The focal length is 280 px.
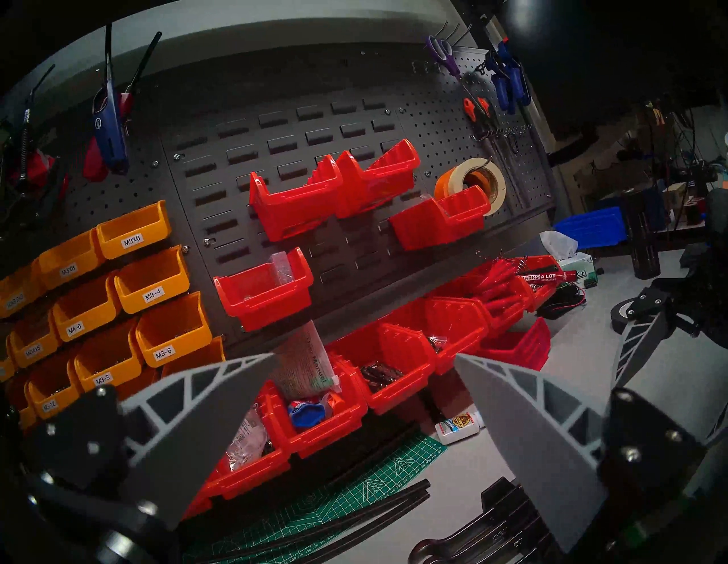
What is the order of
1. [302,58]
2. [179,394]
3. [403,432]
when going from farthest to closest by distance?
[302,58] > [403,432] > [179,394]

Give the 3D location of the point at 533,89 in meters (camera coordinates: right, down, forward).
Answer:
(0.411, -0.466, 0.573)

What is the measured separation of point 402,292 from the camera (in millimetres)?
558

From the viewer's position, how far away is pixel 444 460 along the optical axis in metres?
0.33

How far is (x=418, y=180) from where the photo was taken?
1.900ft

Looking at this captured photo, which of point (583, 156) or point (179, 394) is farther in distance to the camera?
point (583, 156)

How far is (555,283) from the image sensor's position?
1.481 ft

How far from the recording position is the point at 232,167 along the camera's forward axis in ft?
1.45

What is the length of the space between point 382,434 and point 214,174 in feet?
1.64

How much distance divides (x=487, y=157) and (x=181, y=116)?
0.67 metres

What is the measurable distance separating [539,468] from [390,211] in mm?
525

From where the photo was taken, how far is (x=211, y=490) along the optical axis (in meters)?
0.25

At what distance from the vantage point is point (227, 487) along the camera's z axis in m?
0.26

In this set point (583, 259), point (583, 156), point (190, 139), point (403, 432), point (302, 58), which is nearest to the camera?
point (403, 432)

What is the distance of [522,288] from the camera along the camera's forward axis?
435 mm

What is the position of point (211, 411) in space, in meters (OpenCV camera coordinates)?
(-0.042, 0.036, 0.072)

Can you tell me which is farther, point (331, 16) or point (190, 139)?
point (331, 16)

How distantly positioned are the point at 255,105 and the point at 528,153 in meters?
0.72

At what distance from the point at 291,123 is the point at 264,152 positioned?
0.259 ft

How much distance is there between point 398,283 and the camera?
21.83 inches

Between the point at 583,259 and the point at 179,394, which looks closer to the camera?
the point at 179,394

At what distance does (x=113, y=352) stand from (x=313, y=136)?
1.602 feet

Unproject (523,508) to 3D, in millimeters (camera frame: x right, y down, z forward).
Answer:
(137, 193, 196)
